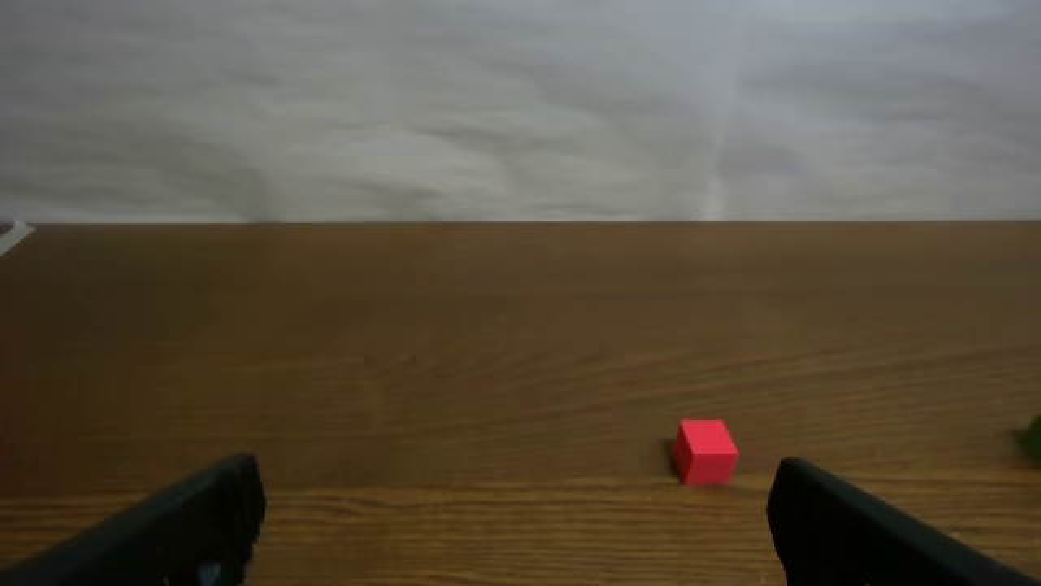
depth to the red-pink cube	0.301 m
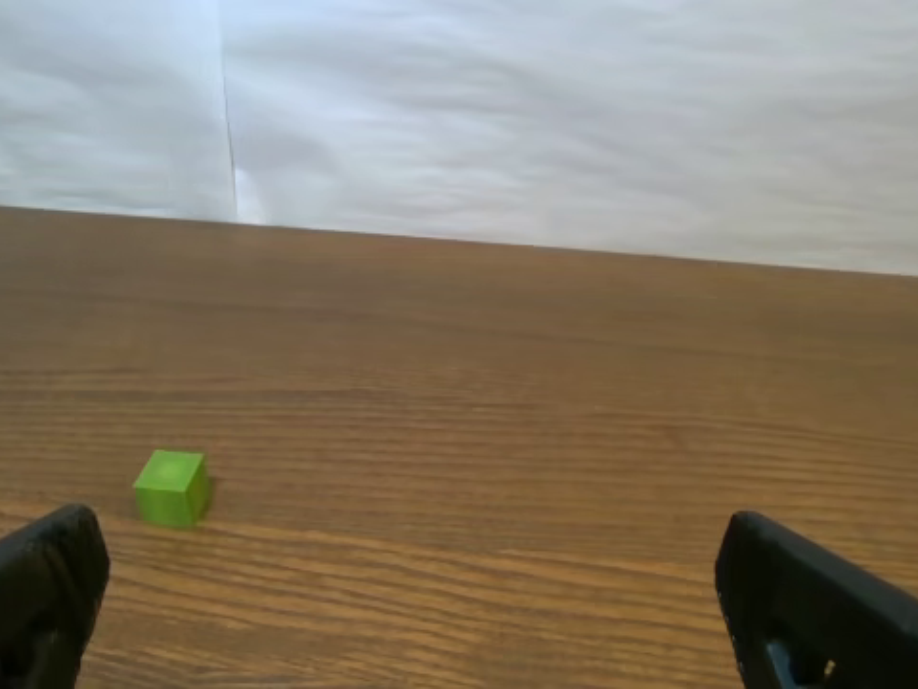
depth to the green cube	0.302 m
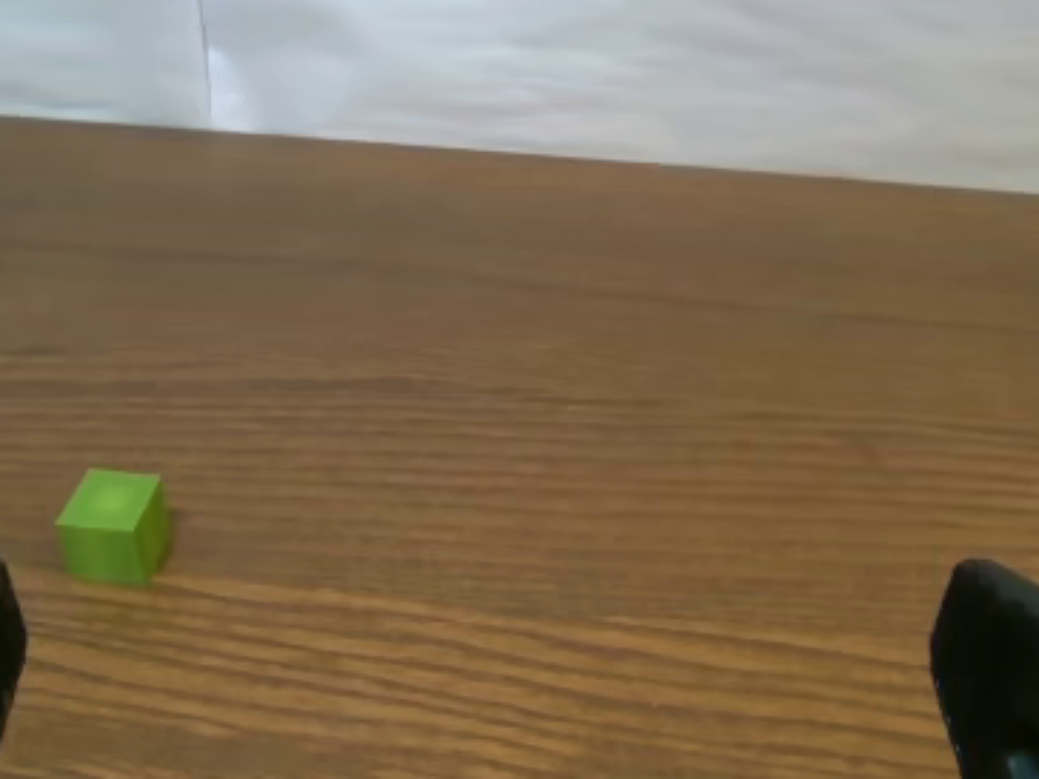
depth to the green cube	0.301 m
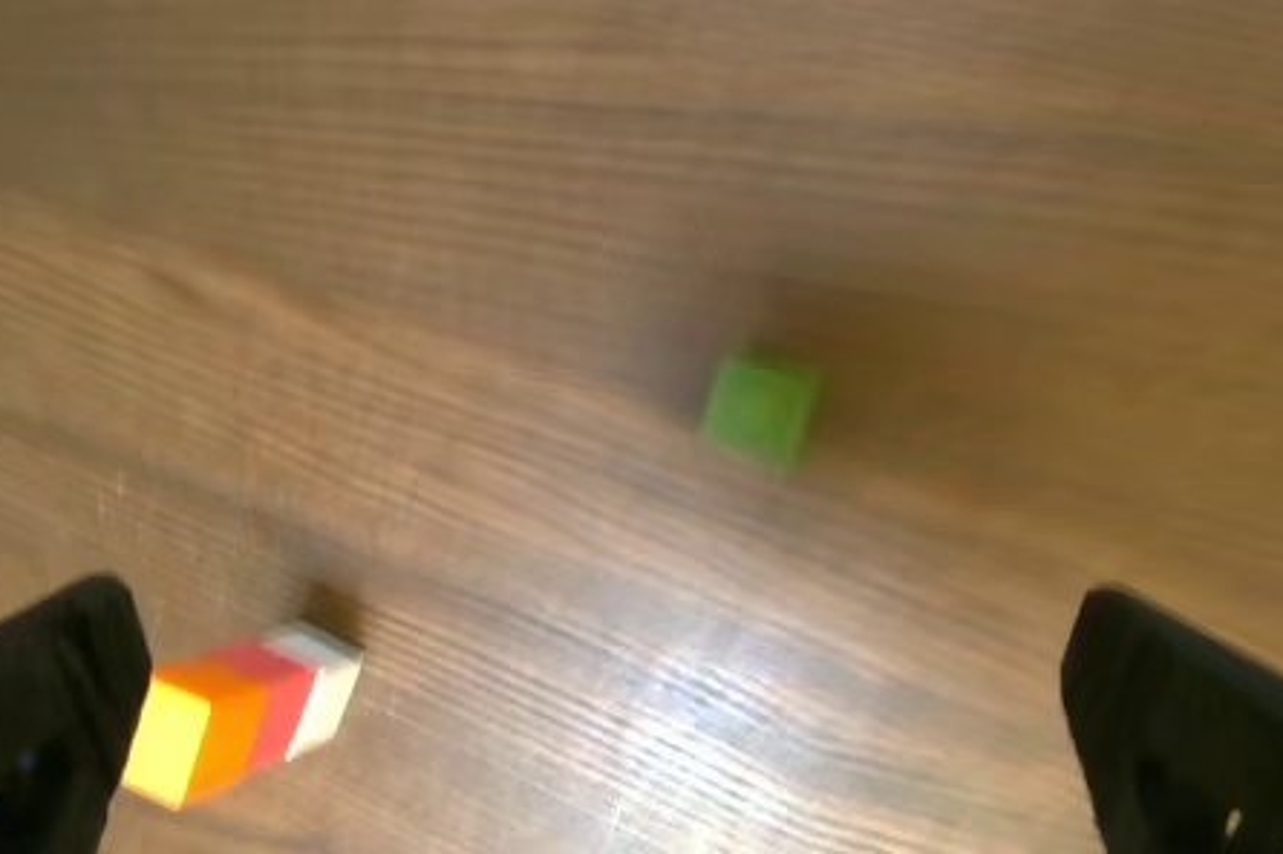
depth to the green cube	0.266 m
